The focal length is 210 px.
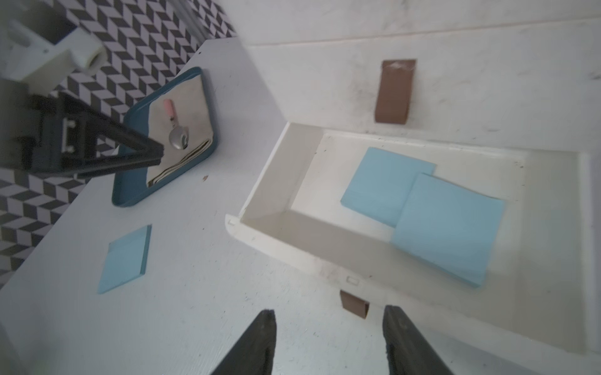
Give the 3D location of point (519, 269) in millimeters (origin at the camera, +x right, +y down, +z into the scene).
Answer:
(163, 55, 167)

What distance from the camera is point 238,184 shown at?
316mm

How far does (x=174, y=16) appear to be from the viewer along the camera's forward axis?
572 millimetres

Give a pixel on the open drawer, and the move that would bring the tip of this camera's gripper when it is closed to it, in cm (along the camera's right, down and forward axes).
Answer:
(286, 171), offset (-3.3, -7.7, 14.4)

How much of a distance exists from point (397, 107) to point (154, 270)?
1.166ft

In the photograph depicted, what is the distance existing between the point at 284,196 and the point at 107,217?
0.368 meters

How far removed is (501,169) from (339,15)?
7.80 inches

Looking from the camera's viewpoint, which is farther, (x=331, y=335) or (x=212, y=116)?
(x=212, y=116)

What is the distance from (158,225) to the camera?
33.1 centimetres

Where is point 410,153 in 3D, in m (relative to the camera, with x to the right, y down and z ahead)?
(0.108, -0.045, 0.236)

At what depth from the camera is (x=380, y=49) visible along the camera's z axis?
0.122 metres

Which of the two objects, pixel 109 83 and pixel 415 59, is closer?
pixel 415 59

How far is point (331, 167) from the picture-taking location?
0.870 ft

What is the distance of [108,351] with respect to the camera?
0.856ft

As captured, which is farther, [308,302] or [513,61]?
[308,302]

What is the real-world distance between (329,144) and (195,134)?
0.878ft

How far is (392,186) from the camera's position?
22.2cm

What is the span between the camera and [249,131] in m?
0.360
